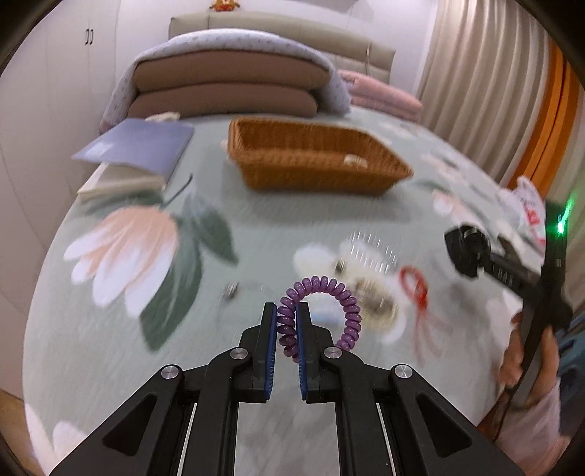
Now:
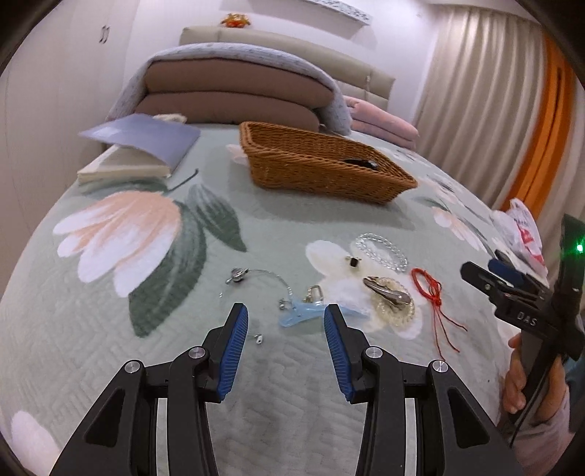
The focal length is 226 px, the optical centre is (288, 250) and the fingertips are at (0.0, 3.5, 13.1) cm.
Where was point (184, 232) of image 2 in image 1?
[181, 248]
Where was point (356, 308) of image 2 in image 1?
[337, 315]
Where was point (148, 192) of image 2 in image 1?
[146, 207]
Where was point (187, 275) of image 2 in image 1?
[187, 290]
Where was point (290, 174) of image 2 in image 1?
[280, 176]
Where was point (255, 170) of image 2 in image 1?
[246, 175]
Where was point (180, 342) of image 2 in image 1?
[185, 354]
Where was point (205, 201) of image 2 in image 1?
[199, 213]
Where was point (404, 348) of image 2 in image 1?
[382, 353]
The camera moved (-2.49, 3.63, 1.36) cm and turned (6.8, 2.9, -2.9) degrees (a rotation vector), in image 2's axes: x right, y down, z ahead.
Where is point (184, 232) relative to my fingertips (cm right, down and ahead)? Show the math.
Match in image 1: (181, 248)
Lens distortion: small
Corrected for the turn = (181, 248) rotated by (-6.8, -2.9, 2.9) degrees = (166, 269)
Disparity in y = 269 - 232 = 37 px
Pixels from centre = 269 - 250 = 19 px
Depth = (focal length * move down - pixels from centre * move ahead) / disparity = (226 * 3.63 - 19 * 1.36) / 37 = (820.38 - 25.84) / 37 = 794.54 / 37 = 21.5 cm
Right of the camera: about -10.7 cm
Down from the camera: about -1.8 cm
From the fingertips = (right, down, depth) - fingertips = (-10.7, -1.8, 21.5) - (0.0, 3.5, 13.1) = (-10.7, -5.3, 8.4) cm
Between the fingers? no
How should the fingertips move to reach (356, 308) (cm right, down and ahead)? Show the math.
Match in image 1: (337, 315)
Lens distortion: small
Corrected for the turn = (337, 315) rotated by (-6.8, -2.9, 2.9) degrees = (323, 347)
Disparity in y = 347 - 308 = 39 px
Pixels from centre = 347 - 250 = 97 px
Depth = (focal length * move down - pixels from centre * move ahead) / disparity = (226 * 3.63 - 97 * 1.36) / 39 = (820.38 - 131.92) / 39 = 688.46 / 39 = 17.7 cm
Right of the camera: about 5.6 cm
Down from the camera: about 4.8 cm
From the fingertips = (right, down, depth) - fingertips = (5.6, 4.8, 17.7) - (0.0, 3.5, 13.1) = (5.6, 1.3, 4.6) cm
Between the fingers? no
